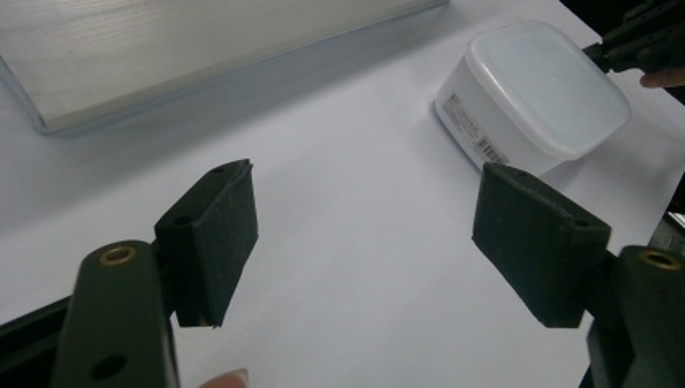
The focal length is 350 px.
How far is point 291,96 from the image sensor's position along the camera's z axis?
10.27 inches

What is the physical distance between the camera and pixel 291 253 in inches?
8.13

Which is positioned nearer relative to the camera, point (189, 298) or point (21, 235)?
point (189, 298)

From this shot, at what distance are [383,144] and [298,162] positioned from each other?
7.0 cm

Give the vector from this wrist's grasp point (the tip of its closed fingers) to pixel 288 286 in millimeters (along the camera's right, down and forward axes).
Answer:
(-35, 57, 89)

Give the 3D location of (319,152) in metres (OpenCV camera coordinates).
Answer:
(-0.016, -0.029, 0.245)

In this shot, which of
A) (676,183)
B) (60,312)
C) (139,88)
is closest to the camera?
(60,312)

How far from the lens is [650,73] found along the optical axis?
29.2 cm

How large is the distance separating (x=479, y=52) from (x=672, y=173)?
0.31m

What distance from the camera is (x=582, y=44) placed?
0.45 meters

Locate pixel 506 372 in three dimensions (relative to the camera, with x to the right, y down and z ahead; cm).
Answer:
(10.0, 10.9, 21.3)

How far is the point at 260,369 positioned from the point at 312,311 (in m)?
0.04

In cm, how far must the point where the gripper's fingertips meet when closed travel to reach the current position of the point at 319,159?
13.8

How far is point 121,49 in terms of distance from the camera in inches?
8.54

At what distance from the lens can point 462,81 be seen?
25.7 cm

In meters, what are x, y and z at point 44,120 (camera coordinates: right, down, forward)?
(-0.158, -0.039, 0.185)

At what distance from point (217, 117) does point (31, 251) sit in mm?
122

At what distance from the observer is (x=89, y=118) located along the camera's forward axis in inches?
7.81

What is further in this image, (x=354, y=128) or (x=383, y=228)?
(x=354, y=128)

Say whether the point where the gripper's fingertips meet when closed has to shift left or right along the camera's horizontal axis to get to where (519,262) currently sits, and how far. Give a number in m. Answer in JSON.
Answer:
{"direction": "right", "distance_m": 0.041}

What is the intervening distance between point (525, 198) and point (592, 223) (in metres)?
0.02

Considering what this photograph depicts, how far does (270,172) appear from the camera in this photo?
0.744ft

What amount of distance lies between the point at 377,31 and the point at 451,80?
10.1 centimetres

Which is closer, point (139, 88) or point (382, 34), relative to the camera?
point (139, 88)

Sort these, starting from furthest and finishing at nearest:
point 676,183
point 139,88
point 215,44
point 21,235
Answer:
1. point 676,183
2. point 215,44
3. point 139,88
4. point 21,235

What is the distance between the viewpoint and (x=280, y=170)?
0.753 feet

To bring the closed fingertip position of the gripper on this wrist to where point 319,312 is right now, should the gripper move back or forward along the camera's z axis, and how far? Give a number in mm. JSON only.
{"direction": "forward", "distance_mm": 88}
